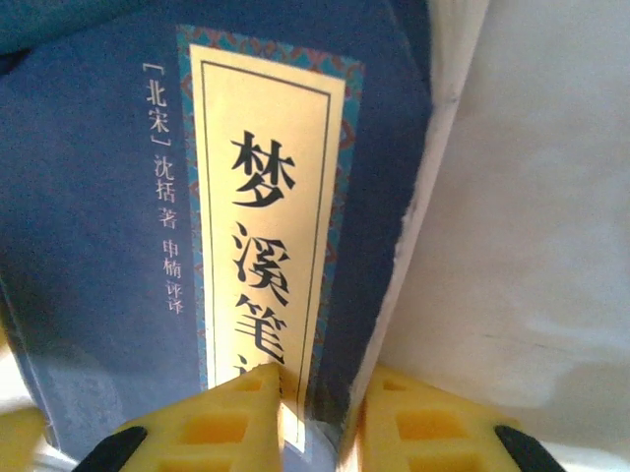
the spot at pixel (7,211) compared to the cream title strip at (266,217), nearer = The cream title strip at (266,217)
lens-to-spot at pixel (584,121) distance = 53 mm
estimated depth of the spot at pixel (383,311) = 69 mm
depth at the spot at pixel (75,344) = 123 mm
